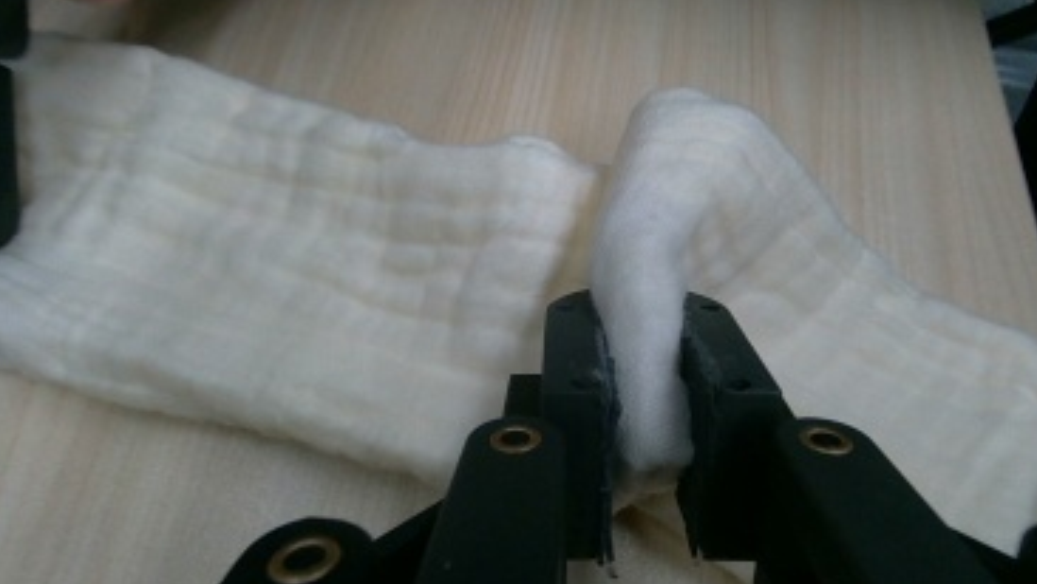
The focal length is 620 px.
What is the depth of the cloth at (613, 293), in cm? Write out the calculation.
Physical size ≈ 19.1 cm
Edge pixels: (25, 229), (1033, 340)
Size in pixels = √((1033 − 25)² + (340 − 229)²) = 1014 px
Distance from the camera = focal length × physical size ÷ size in pixels = 620 × 19.1 ÷ 1014 = 11.7 cm
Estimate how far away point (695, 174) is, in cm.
12.5
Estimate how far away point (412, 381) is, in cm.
10.1
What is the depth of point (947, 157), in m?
0.172
